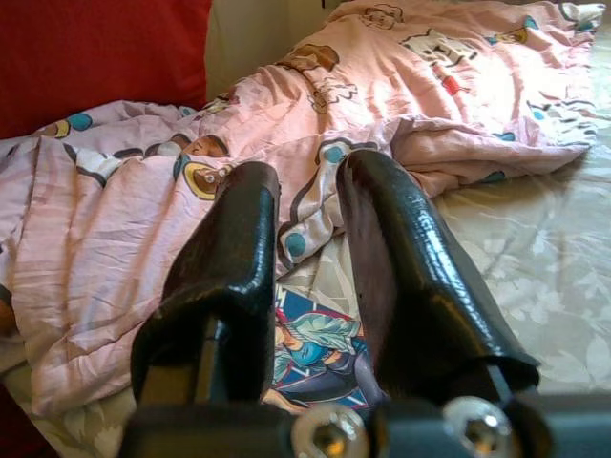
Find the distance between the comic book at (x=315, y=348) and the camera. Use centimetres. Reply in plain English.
Looks like 37.3 cm.
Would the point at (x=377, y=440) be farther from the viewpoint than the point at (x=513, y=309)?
No
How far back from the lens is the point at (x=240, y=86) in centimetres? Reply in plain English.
Close to 78.6 cm.
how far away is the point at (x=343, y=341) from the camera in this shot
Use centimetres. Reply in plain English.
37.7 cm.
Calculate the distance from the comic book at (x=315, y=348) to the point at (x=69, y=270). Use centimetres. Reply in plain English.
About 26.3 cm apart.
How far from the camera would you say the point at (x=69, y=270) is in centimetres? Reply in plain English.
The point at (x=69, y=270) sits about 39.2 cm away.
